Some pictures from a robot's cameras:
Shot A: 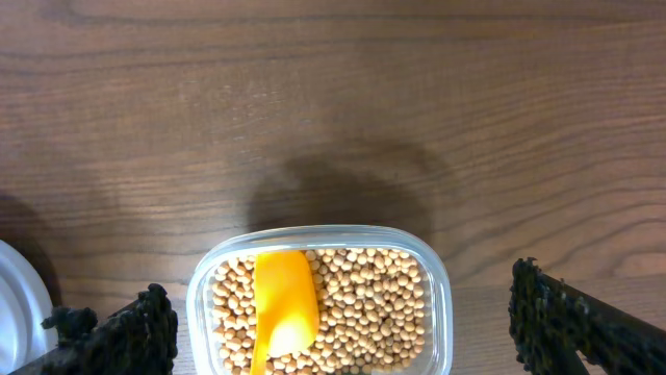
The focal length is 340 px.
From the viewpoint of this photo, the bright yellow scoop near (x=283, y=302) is 194 millimeters away.
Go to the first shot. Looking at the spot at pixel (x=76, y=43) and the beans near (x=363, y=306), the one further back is the spot at pixel (x=76, y=43).
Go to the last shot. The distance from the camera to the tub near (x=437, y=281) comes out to 199 millimeters.
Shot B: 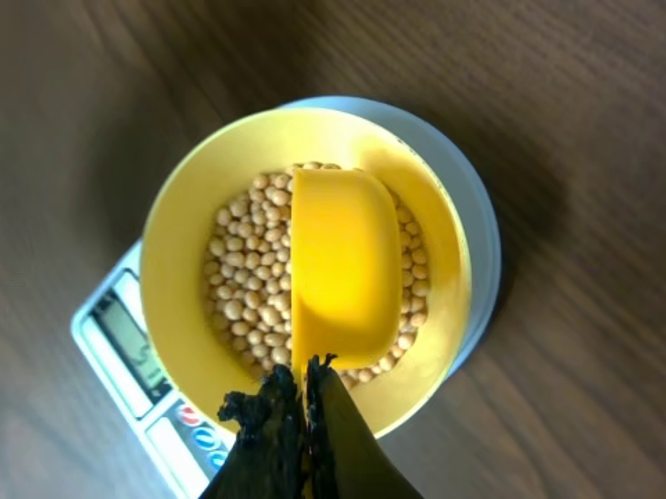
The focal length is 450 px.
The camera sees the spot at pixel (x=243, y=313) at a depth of 184 millimeters.
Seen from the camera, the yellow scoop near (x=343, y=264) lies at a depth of 123 millimeters.
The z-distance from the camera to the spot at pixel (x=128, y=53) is 269 millimeters.
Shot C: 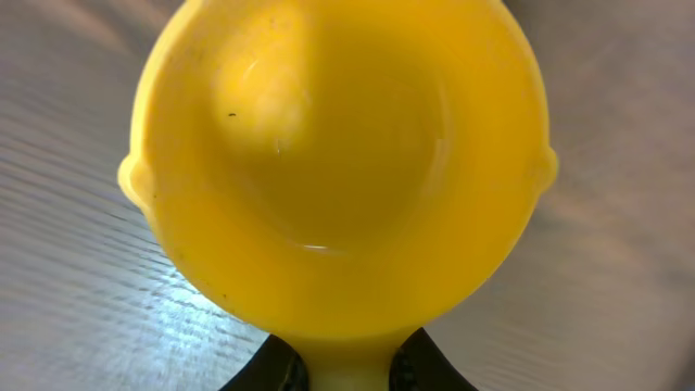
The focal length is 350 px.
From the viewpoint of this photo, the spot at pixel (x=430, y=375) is 60 millimeters away.
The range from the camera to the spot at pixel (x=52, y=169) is 109 millimeters.
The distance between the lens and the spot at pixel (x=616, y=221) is 142 millimeters.
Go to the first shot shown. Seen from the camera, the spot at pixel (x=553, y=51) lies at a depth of 246 millimeters.
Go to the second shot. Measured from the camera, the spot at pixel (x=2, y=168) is 286 millimeters away.
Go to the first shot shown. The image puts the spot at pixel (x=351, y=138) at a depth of 260 millimeters.
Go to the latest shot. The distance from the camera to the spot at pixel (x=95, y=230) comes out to 114 millimeters.
